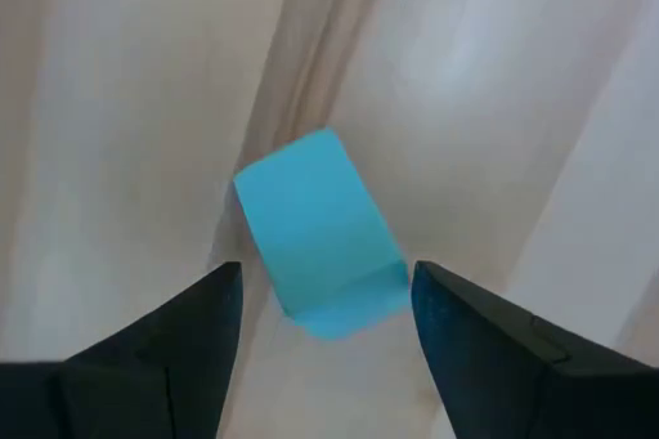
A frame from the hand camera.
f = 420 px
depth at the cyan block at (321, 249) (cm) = 9.8
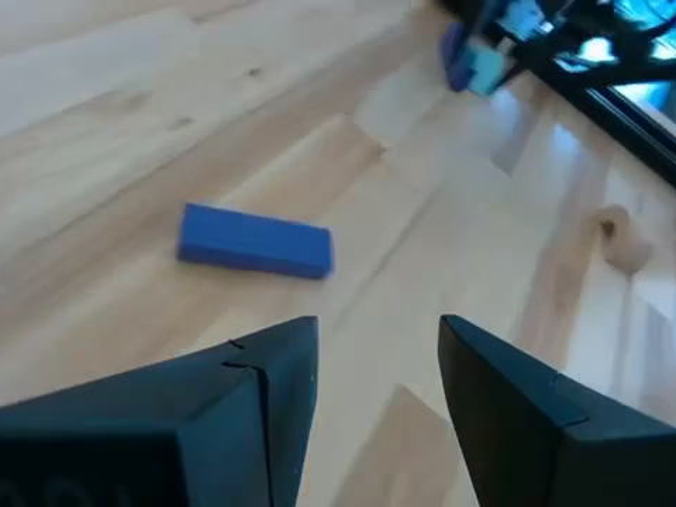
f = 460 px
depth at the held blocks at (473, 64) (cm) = 40.0
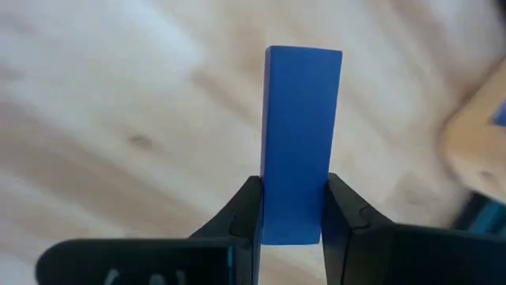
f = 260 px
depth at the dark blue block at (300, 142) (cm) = 9.0
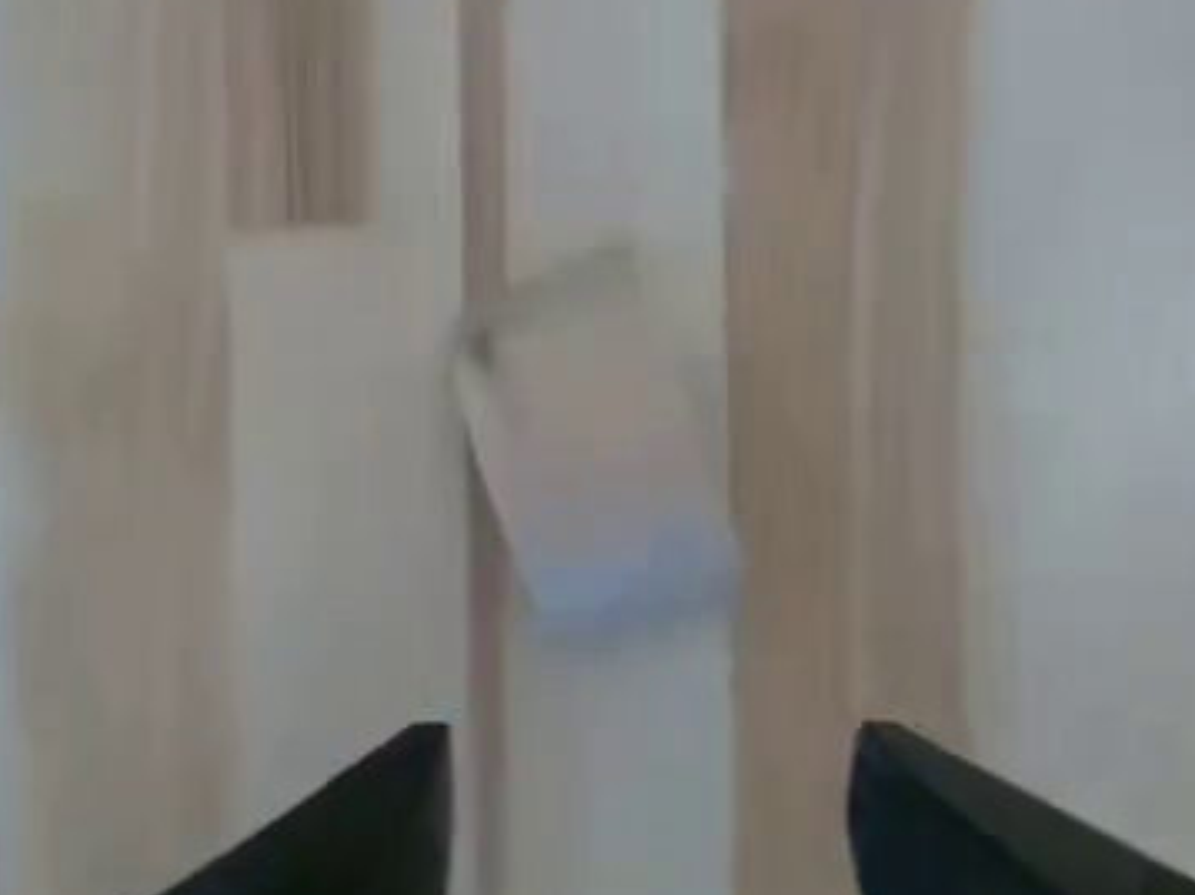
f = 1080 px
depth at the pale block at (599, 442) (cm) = 18.2
